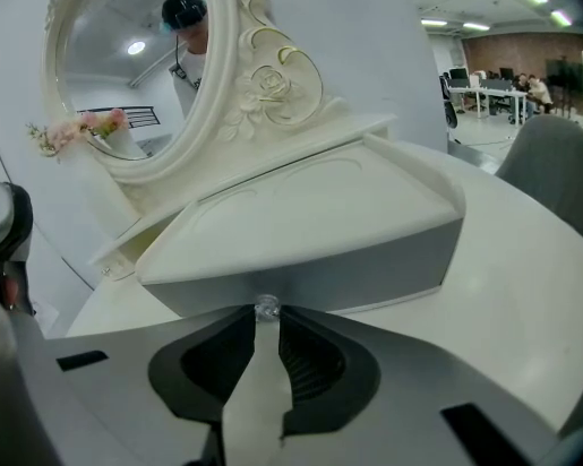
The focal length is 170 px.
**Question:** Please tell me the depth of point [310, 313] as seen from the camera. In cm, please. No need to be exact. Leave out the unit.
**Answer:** 9

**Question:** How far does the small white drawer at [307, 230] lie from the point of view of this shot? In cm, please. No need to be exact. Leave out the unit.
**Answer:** 10

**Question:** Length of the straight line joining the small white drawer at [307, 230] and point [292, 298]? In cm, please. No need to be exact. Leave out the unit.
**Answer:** 5

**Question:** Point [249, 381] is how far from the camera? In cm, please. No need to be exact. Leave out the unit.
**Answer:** 10

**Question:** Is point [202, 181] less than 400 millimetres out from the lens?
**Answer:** Yes

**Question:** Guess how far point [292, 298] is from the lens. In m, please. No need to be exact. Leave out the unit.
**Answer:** 0.12

